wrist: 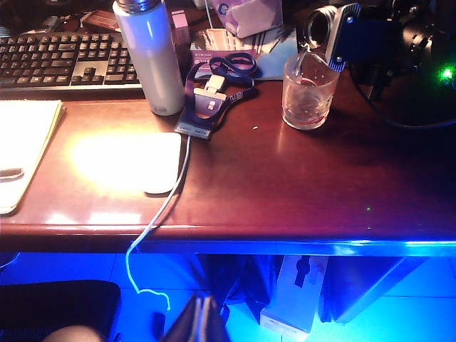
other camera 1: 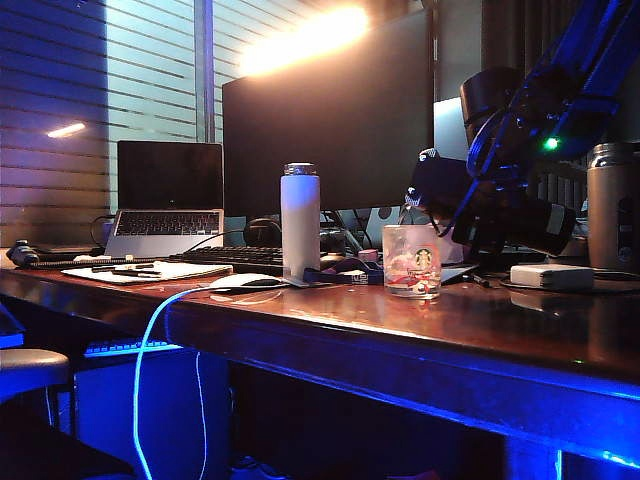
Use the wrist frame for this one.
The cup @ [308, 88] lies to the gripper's right.
